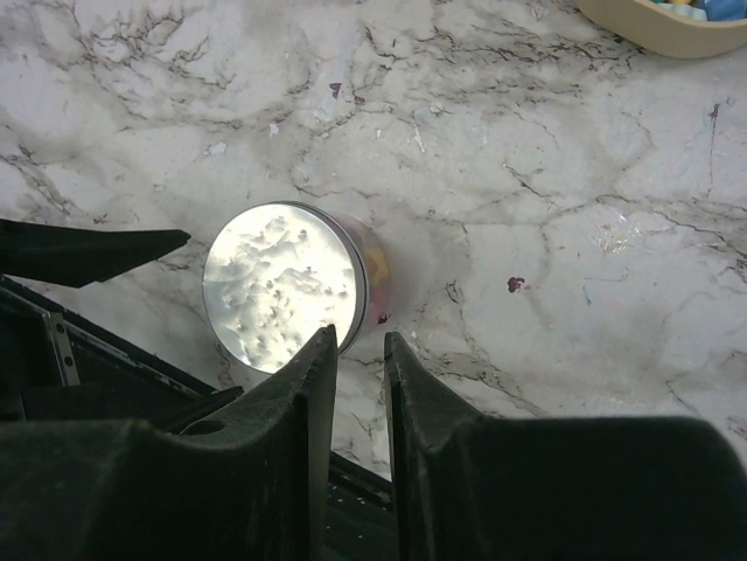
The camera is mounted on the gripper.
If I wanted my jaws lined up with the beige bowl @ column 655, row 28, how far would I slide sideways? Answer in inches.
right by 4.9 inches
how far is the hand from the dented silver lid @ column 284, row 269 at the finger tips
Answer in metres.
0.078 metres
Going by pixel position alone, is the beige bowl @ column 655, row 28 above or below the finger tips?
above
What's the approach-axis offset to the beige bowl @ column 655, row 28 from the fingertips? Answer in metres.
0.123 metres
